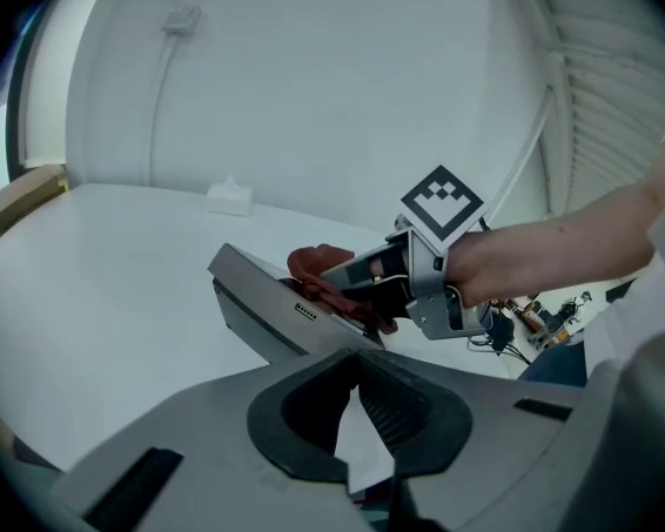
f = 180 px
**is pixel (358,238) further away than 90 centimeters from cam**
No

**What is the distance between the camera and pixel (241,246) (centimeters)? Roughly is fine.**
Pixel (241,246) sits about 32 centimeters away.

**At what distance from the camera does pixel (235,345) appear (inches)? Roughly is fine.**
Roughly 7 inches.

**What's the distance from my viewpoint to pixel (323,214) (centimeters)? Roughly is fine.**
Estimated at 63 centimeters.

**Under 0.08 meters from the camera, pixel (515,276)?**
No

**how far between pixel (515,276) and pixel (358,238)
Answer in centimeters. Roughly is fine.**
roughly 45 centimeters

